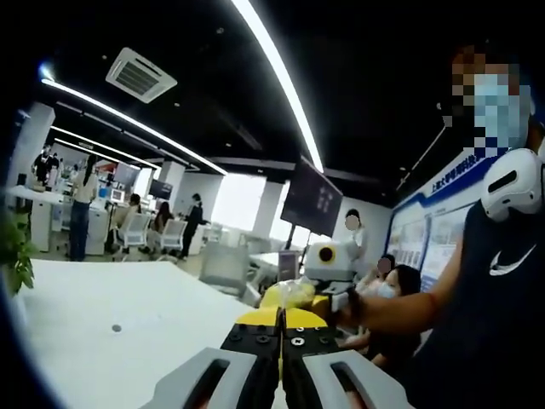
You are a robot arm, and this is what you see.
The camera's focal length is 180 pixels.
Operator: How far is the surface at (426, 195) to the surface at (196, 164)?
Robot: Around 6.22 m
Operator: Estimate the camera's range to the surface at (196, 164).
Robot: Around 5.30 m
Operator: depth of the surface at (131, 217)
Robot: Around 1.95 m
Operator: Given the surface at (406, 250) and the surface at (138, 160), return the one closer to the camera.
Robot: The surface at (406, 250)
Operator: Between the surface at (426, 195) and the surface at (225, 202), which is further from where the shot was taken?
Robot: The surface at (225, 202)
